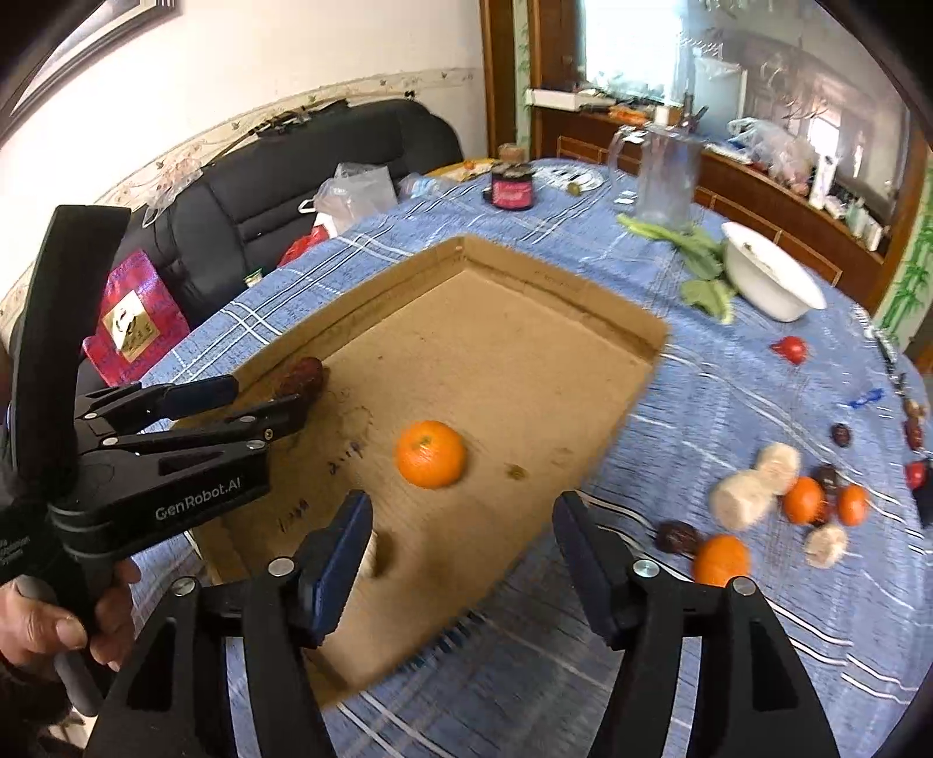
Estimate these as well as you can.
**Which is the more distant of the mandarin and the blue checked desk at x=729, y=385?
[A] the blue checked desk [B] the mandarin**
[A]

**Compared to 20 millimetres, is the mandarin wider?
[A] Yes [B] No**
[A]

